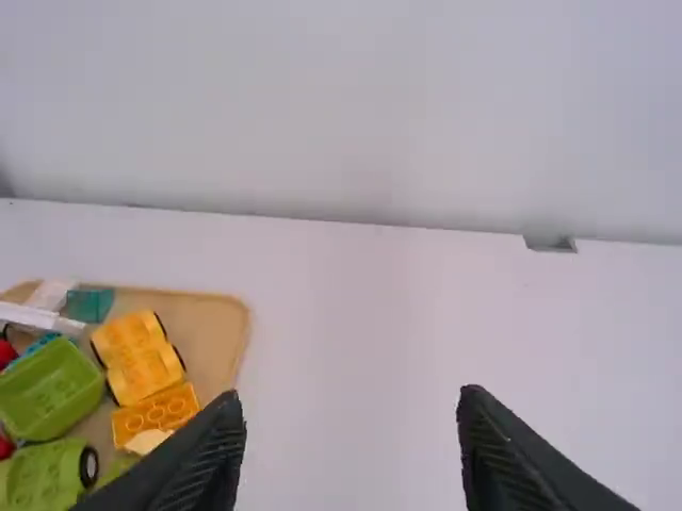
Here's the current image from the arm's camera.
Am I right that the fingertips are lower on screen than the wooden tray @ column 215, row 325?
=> Yes
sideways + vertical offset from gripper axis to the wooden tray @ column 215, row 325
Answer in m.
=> Left: 0.14 metres, then down: 0.18 metres
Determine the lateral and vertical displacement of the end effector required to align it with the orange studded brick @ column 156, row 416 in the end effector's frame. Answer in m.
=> Left: 0.16 metres, then down: 0.19 metres
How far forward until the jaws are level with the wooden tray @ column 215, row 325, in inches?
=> 11 inches
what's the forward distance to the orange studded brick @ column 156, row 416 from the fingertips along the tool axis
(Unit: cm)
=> 17 centimetres
